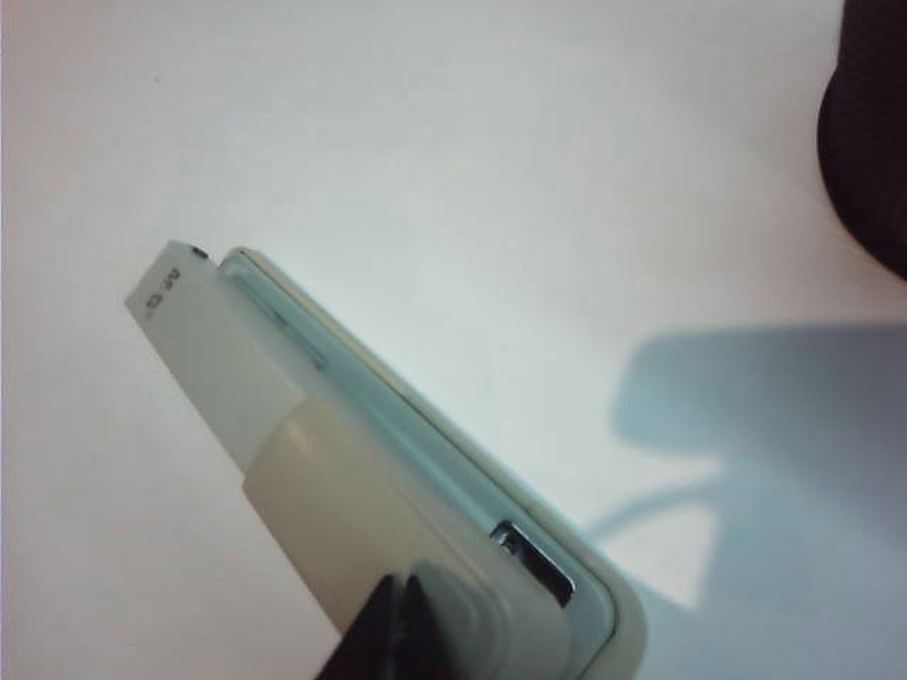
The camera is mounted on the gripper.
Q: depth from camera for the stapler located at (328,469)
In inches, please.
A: 4.9 inches
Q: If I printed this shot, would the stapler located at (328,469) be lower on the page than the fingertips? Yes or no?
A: no
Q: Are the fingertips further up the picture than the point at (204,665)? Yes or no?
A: yes
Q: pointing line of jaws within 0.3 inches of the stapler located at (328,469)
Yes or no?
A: no
